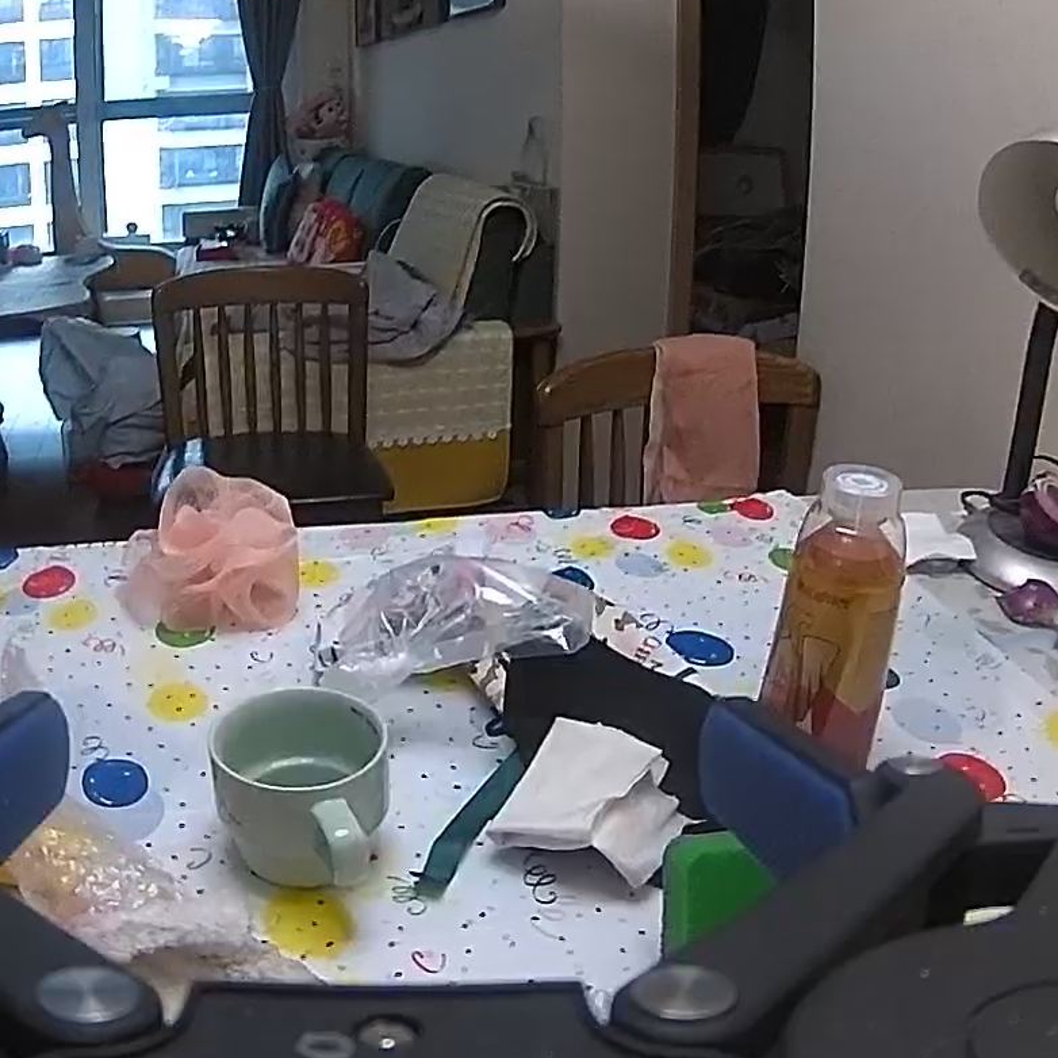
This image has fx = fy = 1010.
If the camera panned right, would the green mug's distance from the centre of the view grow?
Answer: yes
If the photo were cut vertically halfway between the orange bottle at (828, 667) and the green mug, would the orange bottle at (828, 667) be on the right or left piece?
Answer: right
